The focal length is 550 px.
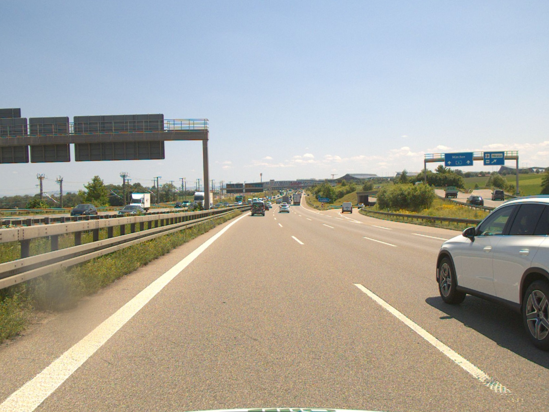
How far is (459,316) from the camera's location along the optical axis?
25.9ft

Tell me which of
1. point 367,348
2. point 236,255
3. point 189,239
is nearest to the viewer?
point 367,348

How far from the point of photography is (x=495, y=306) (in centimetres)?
756

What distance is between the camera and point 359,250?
20055 mm

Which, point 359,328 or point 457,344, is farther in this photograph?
point 359,328

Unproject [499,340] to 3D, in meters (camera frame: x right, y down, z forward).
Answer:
(2.66, 1.51, 6.64)

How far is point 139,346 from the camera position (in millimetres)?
5996

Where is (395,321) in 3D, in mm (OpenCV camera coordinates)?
(1639, 1501, 7588)

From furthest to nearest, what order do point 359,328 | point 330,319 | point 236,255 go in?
point 236,255
point 330,319
point 359,328

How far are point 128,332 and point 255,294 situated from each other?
3336 millimetres

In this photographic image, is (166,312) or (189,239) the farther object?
(189,239)

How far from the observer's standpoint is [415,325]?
7.32 meters

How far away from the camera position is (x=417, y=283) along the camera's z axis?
449 inches

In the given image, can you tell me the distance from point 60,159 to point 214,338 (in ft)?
174

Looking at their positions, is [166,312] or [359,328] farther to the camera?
[166,312]

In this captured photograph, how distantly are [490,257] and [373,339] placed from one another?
2150 millimetres

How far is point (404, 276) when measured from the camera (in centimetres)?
1255

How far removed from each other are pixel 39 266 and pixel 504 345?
254 inches

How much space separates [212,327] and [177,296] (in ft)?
7.88

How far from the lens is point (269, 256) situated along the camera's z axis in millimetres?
17270

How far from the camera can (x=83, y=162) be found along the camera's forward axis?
54.9 meters

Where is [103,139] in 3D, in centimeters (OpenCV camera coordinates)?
(-1660, -614, 5350)

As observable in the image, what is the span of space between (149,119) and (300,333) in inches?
1994
